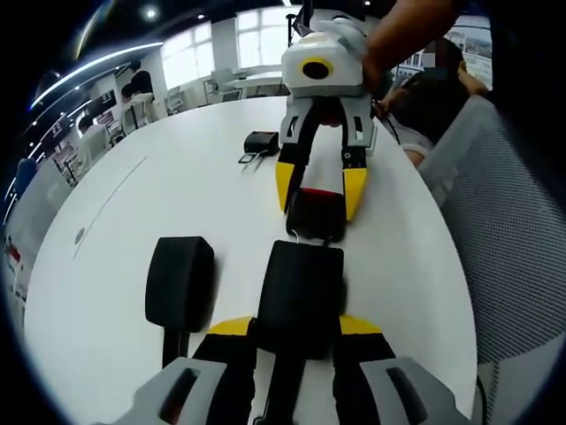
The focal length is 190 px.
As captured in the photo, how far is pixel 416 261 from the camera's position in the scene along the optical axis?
0.473 ft

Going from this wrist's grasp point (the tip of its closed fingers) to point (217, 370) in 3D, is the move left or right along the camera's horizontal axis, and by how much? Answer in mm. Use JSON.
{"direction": "left", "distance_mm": 32}

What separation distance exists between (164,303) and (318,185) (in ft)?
0.63

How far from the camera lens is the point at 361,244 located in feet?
0.52

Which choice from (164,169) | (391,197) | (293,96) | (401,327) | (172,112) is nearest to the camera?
(401,327)

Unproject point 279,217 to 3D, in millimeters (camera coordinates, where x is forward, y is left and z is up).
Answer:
(183, 13, 9)

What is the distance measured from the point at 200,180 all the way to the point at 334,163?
187mm

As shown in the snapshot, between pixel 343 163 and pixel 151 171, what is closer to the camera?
pixel 343 163

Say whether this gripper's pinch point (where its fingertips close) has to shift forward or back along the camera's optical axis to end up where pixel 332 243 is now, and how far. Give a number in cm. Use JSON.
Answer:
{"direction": "forward", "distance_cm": 4.6}

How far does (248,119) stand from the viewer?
0.39 metres

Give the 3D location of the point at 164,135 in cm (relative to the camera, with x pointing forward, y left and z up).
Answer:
(41.0, 38.1, 27.0)

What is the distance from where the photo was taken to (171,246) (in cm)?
12.6

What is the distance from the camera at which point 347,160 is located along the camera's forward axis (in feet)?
0.52

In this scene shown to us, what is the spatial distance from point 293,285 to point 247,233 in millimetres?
85

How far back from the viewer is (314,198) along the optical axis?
16.3 centimetres

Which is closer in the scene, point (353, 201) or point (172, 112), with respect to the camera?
point (353, 201)

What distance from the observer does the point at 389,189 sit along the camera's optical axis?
0.21 meters

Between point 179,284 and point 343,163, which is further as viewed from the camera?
point 343,163

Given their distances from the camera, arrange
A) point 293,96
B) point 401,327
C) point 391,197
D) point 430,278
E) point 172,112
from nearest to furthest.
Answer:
point 401,327
point 430,278
point 293,96
point 391,197
point 172,112

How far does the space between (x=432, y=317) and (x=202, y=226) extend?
0.768 feet

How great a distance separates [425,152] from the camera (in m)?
0.60

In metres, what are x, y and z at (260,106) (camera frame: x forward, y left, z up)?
(0.467, 0.095, 0.353)

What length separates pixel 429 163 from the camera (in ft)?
0.76

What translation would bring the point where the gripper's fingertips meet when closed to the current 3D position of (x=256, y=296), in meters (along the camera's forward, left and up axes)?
(0.018, 0.031, 0.006)

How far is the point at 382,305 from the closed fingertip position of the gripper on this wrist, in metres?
0.07

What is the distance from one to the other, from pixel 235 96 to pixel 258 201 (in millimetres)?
2208

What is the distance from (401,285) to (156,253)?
20.3cm
